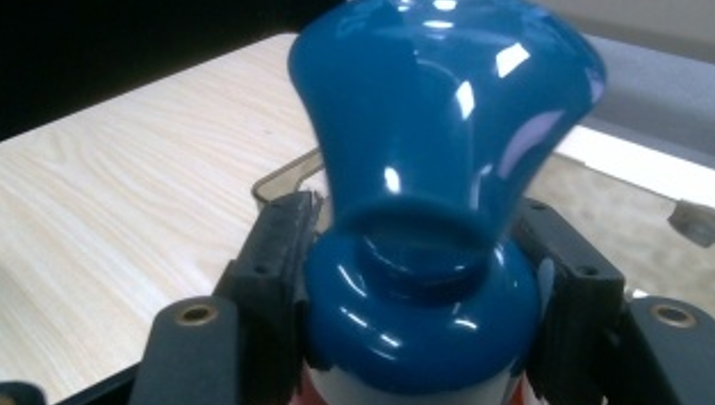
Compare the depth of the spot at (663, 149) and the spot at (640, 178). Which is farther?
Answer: Between the spot at (663, 149) and the spot at (640, 178), the object deeper in the scene is the spot at (663, 149).
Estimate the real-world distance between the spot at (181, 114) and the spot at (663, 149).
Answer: A string stretched from the spot at (181, 114) to the spot at (663, 149) would measure 161.0 centimeters.
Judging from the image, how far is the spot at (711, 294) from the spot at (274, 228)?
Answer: Going straight from the spot at (711, 294) to the spot at (274, 228) covers 30.7 centimeters.
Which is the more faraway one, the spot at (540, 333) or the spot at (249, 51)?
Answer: For the spot at (540, 333) versus the spot at (249, 51), the deeper object is the spot at (249, 51).
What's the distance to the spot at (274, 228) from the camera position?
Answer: The spot at (274, 228) appears at a camera distance of 8.9 centimeters.
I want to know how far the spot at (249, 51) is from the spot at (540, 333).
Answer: The actual distance between the spot at (249, 51) and the spot at (540, 333) is close to 62.2 centimeters.
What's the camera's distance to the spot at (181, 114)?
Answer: The distance from the camera to the spot at (181, 114) is 51.1 centimeters.
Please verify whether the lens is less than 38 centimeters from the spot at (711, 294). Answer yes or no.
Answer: yes
